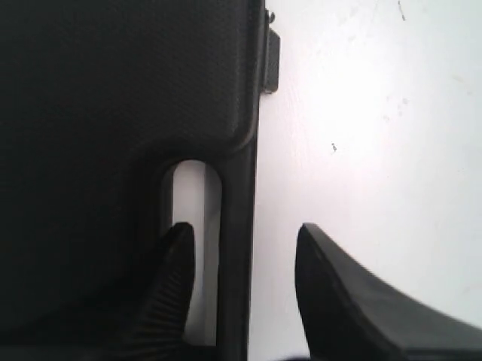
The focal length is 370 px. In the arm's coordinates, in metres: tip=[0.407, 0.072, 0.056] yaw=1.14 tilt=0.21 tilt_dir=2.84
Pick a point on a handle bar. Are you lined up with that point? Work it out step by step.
Handle bar: pixel (238, 188)
Spot straight below the gripper: (245, 235)
Error right in the picture ≈ -0.003 m
Error up in the picture ≈ 0.019 m
Picture right, in the arm's axes = (cos(yaw), sin(yaw)) = (cos(1.14), sin(1.14)) = (0.418, 0.909)
Picture up, in the arm's axes = (-sin(yaw), cos(yaw)) = (-0.909, 0.418)
Move = error right × picture right + error up × picture up = -0.003 × (0.418, 0.909) + 0.019 × (-0.909, 0.418) = (-0.019, 0.005) m
Target = tip + move = (0.407, 0.072) + (-0.019, 0.005) = (0.388, 0.077) m
Distance to move = √((-0.019)² + 0.005²) = 0.01965 m
Lined up (within 0.02 m)? 0.01965 < 0.02, so yes
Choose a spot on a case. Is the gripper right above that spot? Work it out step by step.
Case: pixel (113, 90)
Spot straight below the gripper: (245, 235)
Error right in the picture ≈ -0.048 m
Error up in the picture ≈ 0.057 m
Picture right, in the arm's axes = (cos(yaw), sin(yaw)) = (cos(1.14), sin(1.14)) = (0.418, 0.909)
Picture up, in the arm's axes = (-sin(yaw), cos(yaw)) = (-0.909, 0.418)
Move = error right × picture right + error up × picture up = -0.048 × (0.418, 0.909) + 0.057 × (-0.909, 0.418) = (-0.072, -0.020) m
Target = tip + move = (0.407, 0.072) + (-0.072, -0.020) = (0.335, 0.052) m
Distance to move = √((-0.072)² + (-0.020)²) = 0.075 m
Lined up (within 0.02 m)? 0.075 ≥ 0.02, so no
